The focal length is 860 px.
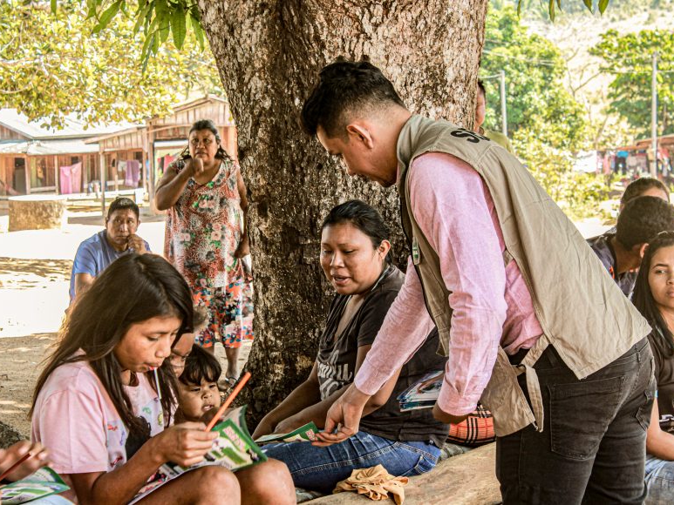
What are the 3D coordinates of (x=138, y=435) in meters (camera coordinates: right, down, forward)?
(-0.61, 0.57, 2.64)

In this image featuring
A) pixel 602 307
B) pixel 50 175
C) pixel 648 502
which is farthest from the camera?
pixel 50 175

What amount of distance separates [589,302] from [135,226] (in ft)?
13.0

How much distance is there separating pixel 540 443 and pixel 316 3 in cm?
232

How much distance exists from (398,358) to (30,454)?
1.12 m

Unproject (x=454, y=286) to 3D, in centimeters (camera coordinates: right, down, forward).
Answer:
(29, 9, 213)

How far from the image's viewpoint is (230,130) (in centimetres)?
2378

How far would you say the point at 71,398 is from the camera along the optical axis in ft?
7.86

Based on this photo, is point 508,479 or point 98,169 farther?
point 98,169

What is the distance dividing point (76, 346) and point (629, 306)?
159 cm

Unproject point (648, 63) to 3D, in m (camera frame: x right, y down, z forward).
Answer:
(12.18, -7.42, 33.78)

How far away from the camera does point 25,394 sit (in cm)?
620

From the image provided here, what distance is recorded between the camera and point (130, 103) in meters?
12.8

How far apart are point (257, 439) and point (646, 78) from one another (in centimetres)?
3379

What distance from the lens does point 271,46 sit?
4000 millimetres

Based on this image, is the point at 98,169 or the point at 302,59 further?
the point at 98,169

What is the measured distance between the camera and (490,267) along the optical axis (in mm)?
2110

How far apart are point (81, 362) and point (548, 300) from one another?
133 centimetres

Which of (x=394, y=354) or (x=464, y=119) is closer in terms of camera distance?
(x=394, y=354)

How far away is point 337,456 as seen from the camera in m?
3.16

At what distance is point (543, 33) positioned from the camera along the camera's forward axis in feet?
237

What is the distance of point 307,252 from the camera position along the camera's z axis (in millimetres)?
4077

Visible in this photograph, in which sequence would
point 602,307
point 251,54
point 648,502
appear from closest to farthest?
point 602,307 → point 648,502 → point 251,54
